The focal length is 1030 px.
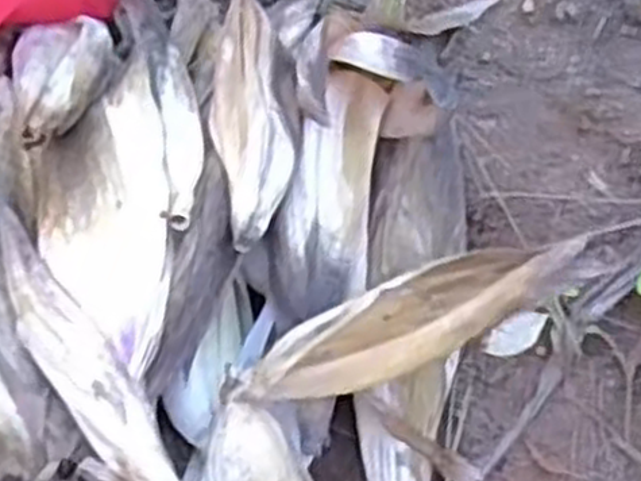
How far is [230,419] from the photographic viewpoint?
0.581 metres

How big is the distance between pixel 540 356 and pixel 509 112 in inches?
7.02

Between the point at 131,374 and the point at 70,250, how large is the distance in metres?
0.071

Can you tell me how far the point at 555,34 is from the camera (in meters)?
0.742

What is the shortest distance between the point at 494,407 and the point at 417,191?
0.461 feet

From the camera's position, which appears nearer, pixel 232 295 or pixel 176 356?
pixel 176 356

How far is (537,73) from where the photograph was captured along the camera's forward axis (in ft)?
2.407

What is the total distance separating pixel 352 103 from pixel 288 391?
7.56 inches

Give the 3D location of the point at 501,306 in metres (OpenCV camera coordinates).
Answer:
(0.088, 0.032, 0.511)

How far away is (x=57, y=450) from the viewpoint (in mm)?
538

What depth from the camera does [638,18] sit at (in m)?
0.737

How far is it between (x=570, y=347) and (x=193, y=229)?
23.8cm

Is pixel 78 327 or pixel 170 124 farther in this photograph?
pixel 170 124

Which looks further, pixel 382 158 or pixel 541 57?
pixel 541 57

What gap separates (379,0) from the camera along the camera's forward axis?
0.694 metres

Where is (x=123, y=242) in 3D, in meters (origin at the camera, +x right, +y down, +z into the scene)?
(-0.101, 0.001, 0.523)

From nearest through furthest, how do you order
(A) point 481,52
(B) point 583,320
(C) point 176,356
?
(C) point 176,356, (B) point 583,320, (A) point 481,52

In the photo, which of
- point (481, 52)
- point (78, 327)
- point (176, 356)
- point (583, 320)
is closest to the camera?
point (78, 327)

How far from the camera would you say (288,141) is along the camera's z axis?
1.984 ft

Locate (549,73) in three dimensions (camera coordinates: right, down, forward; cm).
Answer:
(16.2, -11.8, 73.3)

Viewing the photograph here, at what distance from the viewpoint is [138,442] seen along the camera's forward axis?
1.546 ft

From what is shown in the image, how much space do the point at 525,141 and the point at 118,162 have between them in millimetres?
295

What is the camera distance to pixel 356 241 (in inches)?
23.74
